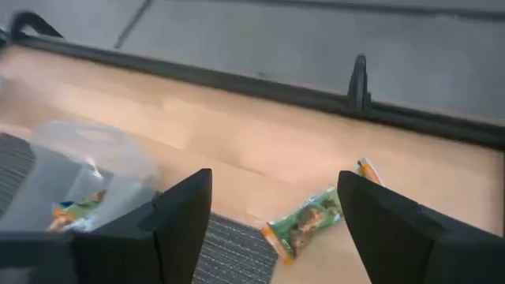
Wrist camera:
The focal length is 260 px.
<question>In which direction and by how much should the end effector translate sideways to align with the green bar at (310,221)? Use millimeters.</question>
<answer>Right 48 mm</answer>
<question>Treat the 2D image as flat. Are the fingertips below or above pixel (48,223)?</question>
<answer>Above</answer>
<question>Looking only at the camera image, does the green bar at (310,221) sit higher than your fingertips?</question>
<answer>No</answer>
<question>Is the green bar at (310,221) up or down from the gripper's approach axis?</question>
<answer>Down</answer>
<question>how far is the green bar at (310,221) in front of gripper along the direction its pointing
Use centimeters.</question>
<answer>11.5 cm</answer>
